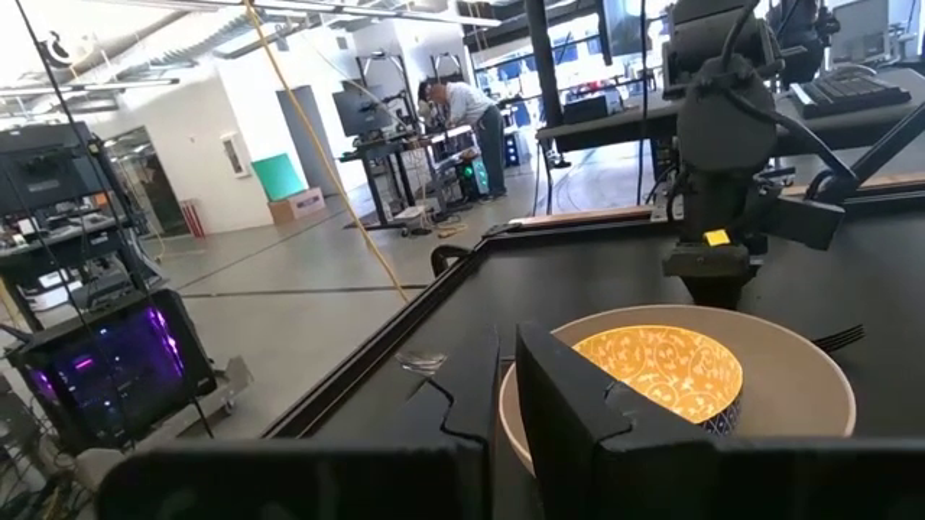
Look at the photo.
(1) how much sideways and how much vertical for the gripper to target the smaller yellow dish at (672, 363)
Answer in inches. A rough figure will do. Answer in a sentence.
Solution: Move 5 inches right and 5 inches down to align with the smaller yellow dish at (672, 363).
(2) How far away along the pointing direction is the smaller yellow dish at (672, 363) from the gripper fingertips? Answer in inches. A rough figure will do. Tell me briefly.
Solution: Looks like 7 inches.
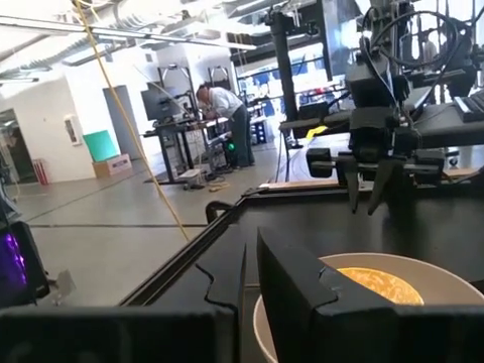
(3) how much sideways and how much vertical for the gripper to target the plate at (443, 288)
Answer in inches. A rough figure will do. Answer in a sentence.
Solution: Move 9 inches right and 6 inches down to align with the plate at (443, 288).
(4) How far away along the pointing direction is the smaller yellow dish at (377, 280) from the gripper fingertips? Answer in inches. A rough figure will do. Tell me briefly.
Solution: Looks like 7 inches.
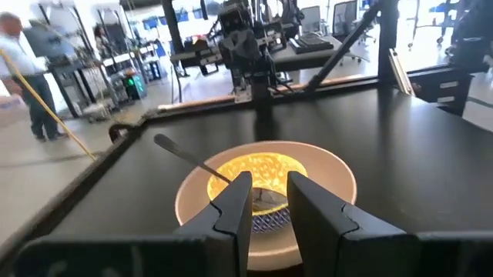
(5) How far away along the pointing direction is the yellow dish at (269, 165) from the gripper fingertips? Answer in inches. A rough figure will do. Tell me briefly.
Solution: Looks like 8 inches.
